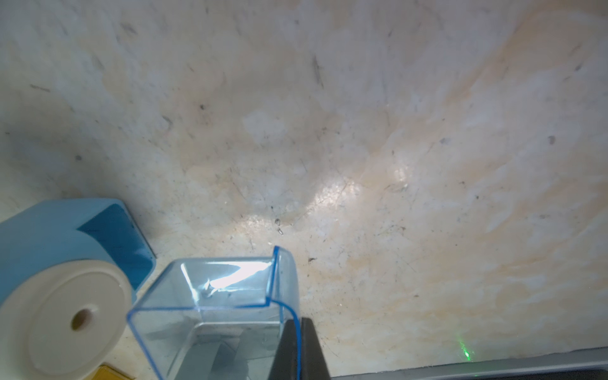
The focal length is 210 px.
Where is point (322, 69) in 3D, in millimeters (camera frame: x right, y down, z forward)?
(9, -49, 88)

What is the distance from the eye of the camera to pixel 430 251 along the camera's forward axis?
0.13m

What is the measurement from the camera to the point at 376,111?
0.10 m

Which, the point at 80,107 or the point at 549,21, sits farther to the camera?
the point at 80,107

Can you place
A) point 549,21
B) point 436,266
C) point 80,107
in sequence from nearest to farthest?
point 549,21
point 80,107
point 436,266

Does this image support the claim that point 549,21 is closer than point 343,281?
Yes

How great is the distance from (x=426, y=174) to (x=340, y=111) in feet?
0.18

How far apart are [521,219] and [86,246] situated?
0.23 metres

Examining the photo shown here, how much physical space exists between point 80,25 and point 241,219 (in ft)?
0.34

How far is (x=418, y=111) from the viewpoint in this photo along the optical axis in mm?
93

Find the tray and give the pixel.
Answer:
(210, 306)

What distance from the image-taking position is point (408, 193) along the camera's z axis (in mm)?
114

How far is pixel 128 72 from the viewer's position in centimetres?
9.4

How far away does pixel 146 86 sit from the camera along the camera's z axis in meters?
0.10

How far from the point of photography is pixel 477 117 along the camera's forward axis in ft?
0.30

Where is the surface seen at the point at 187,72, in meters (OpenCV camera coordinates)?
(-0.049, -0.051, 0.092)

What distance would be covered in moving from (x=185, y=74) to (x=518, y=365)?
1.070ft

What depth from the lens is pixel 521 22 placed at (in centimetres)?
7.6
